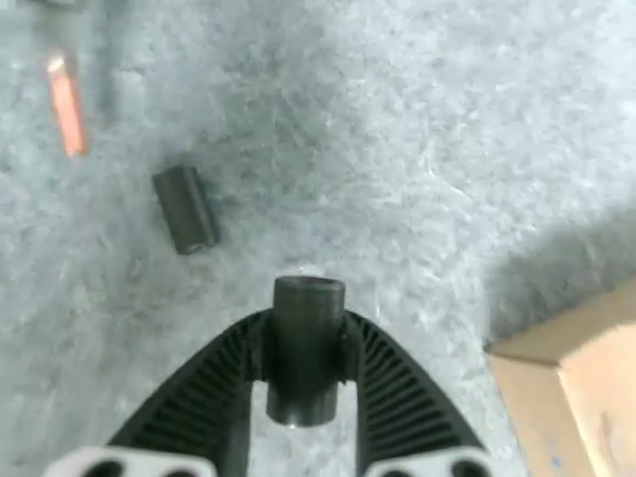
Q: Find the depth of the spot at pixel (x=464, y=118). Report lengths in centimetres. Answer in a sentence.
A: The distance between the lens and the spot at pixel (x=464, y=118) is 23.3 cm.
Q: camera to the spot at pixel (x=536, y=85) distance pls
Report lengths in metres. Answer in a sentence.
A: From where the picture was taken, the spot at pixel (x=536, y=85) is about 0.245 m away.
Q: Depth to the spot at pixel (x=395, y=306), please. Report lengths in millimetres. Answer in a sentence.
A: In this image, the depth of the spot at pixel (x=395, y=306) is roughly 210 mm.
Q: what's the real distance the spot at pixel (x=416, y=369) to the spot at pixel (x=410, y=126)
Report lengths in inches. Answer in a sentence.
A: The spot at pixel (x=416, y=369) and the spot at pixel (x=410, y=126) are 6.0 in apart.
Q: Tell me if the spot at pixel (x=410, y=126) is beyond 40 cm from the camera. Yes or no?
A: no
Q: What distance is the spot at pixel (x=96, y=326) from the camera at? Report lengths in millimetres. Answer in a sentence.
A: The camera sees the spot at pixel (x=96, y=326) at a depth of 184 mm.
